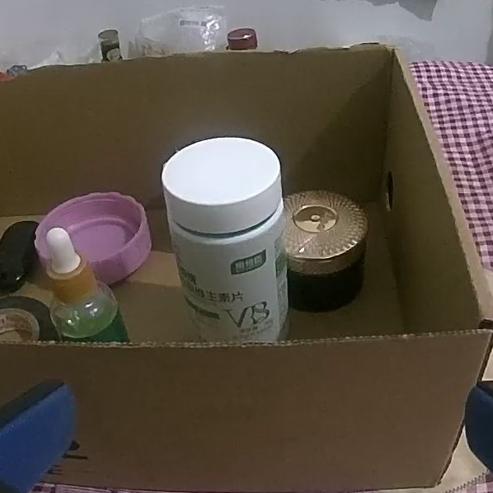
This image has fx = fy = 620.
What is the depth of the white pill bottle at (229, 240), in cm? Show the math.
True size ≈ 4.8 cm
Endpoints: (173, 246), (281, 236)
Apparent size = √((281 - 173)² + (246 - 236)²) = 108 px
Depth = focal length × true size / apparent size = 620 × 4.8 / 108 = 27.6 cm
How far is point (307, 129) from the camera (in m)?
0.40
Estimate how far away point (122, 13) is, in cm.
155.1
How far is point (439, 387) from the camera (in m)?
0.21
